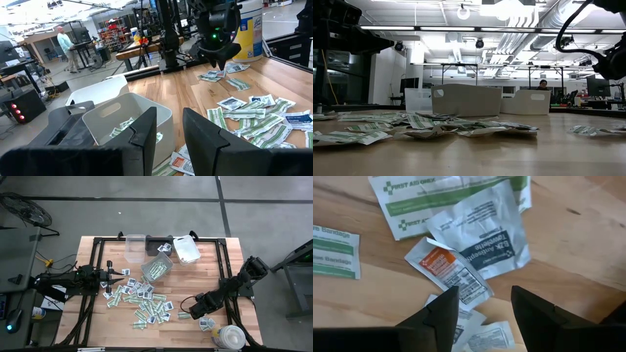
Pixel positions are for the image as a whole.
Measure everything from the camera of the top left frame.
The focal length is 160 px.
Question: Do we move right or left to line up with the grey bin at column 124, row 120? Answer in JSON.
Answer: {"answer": "left"}

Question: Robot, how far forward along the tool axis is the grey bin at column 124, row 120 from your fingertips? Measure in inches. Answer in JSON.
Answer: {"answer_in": 10.5}

